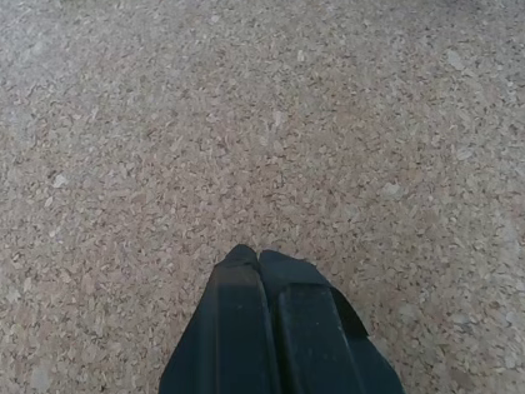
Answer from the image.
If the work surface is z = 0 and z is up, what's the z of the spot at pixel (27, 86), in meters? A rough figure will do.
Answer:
0.00 m
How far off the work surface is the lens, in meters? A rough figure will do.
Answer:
0.10 m
